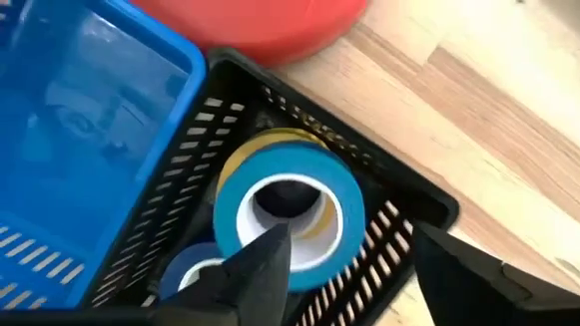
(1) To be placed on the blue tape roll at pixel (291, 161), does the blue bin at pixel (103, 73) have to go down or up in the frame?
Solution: Down
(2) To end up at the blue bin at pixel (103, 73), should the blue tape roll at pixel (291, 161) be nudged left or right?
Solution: Left
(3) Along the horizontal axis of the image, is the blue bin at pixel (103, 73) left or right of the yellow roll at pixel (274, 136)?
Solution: Left
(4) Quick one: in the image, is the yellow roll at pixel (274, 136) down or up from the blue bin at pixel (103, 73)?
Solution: Down
